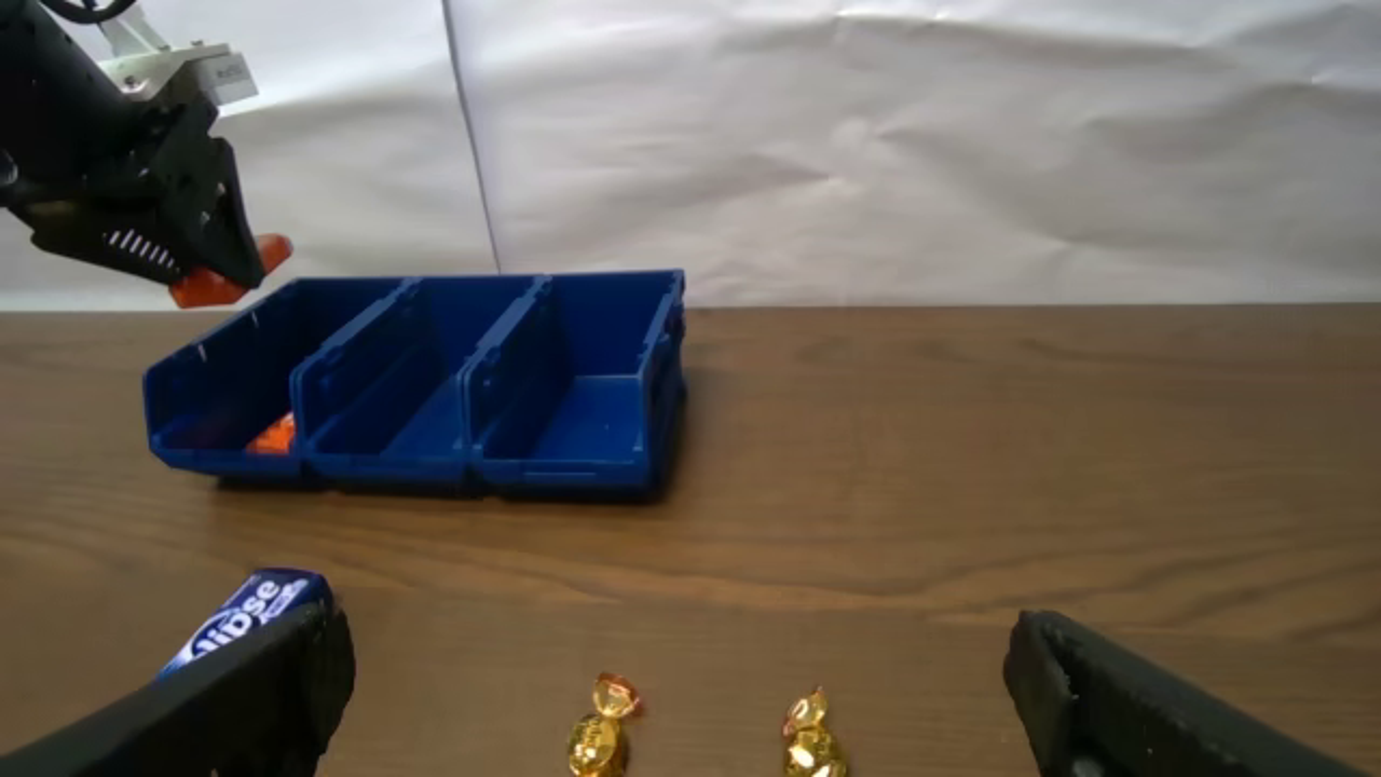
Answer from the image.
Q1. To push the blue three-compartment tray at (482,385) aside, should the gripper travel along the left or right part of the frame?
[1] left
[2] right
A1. 1

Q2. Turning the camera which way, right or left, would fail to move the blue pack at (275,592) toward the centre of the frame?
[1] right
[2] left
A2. 1

